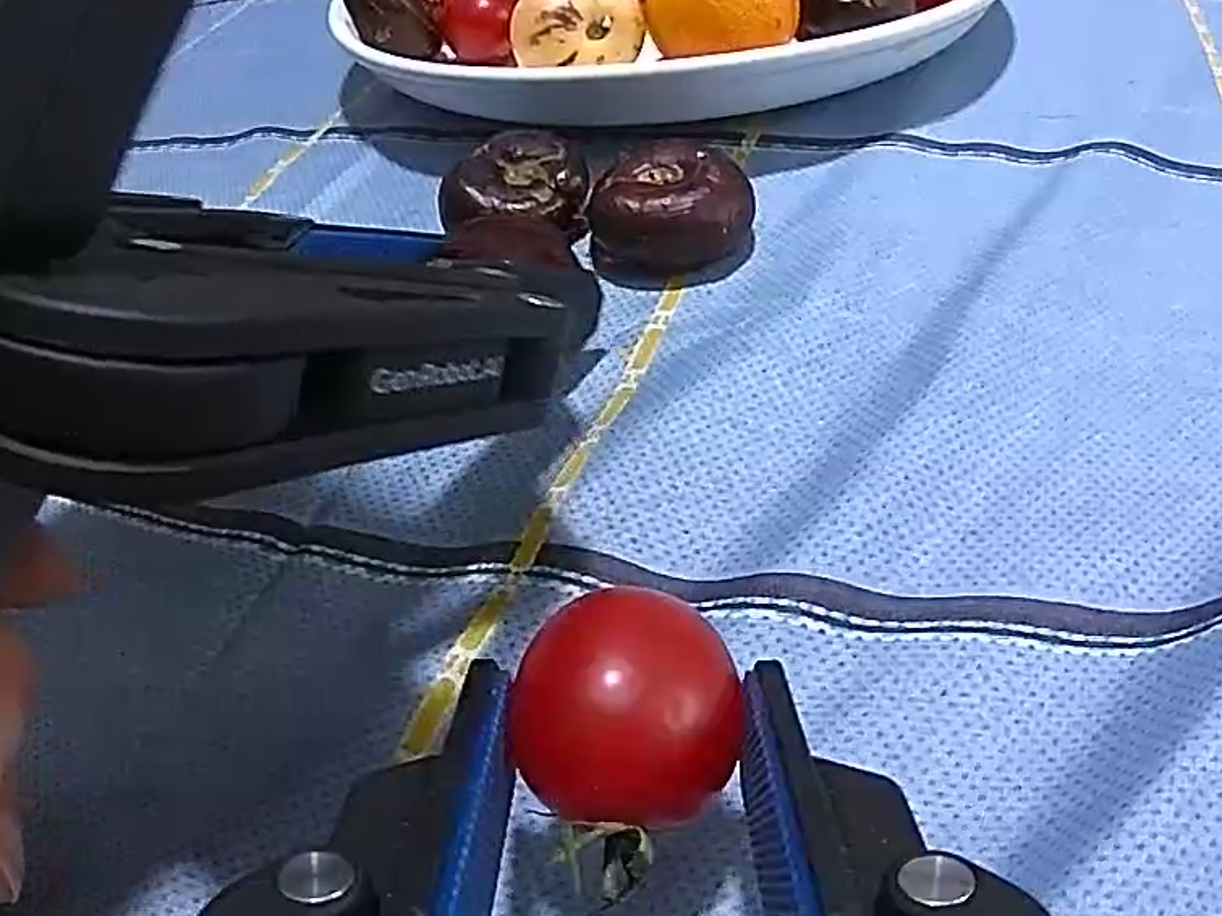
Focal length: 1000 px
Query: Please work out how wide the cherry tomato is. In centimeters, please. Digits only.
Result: 2.8
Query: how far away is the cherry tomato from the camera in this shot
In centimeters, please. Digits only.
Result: 10.9
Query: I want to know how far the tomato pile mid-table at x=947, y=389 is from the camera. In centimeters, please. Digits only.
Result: 20.3
